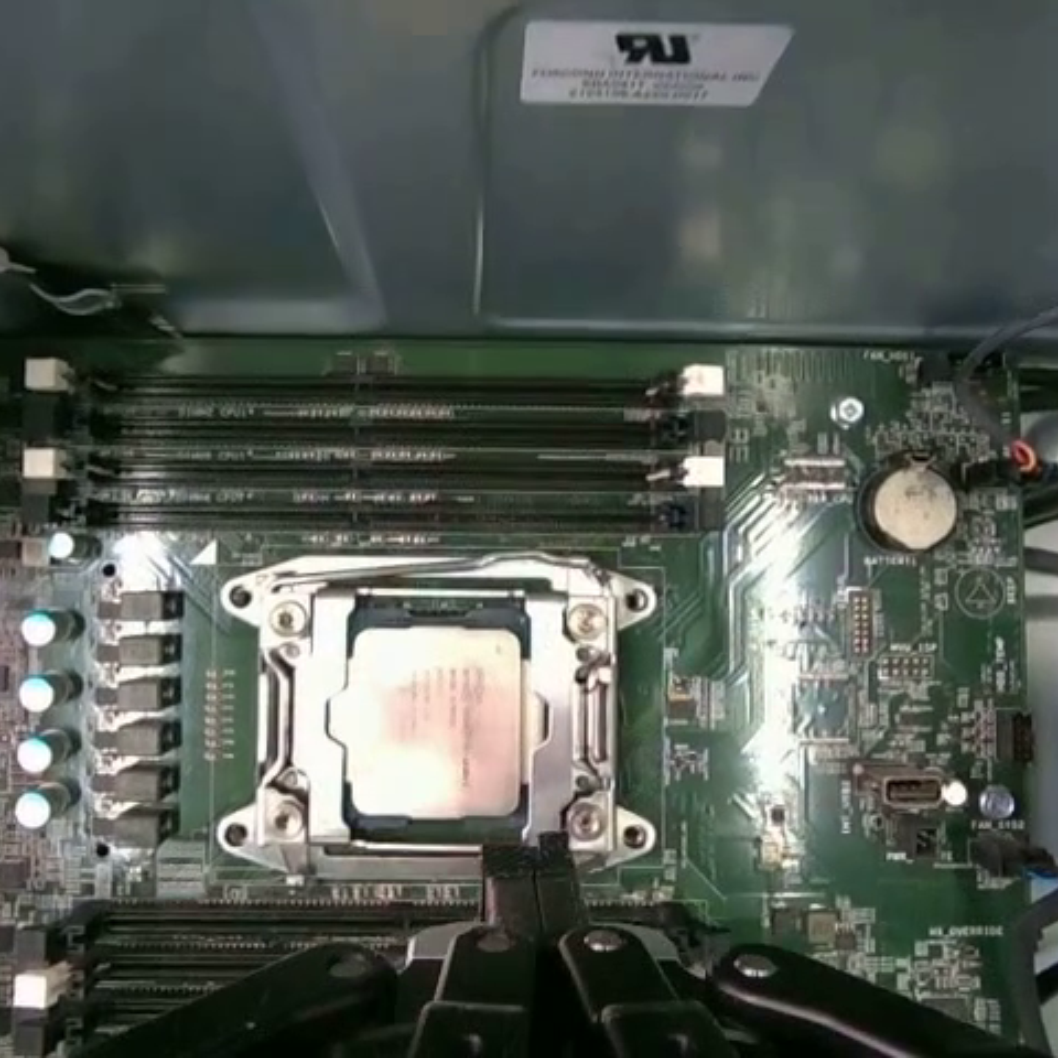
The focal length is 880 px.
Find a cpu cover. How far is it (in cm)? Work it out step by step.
Pixel: (289, 730)
Edge pixels: (259, 715), (616, 711)
Span in pixels = sqrt((616 - 259)^2 + (715 - 711)^2) = 357 px
True span ≈ 8.3 cm
Distance from the camera = focal length * true span / span in pixels = 880 * 8.3 / 357 = 20.5 cm
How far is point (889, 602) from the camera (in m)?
0.211
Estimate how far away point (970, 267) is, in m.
0.169
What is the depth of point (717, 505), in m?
0.194
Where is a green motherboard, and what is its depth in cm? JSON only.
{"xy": [814, 664], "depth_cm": 21.0}
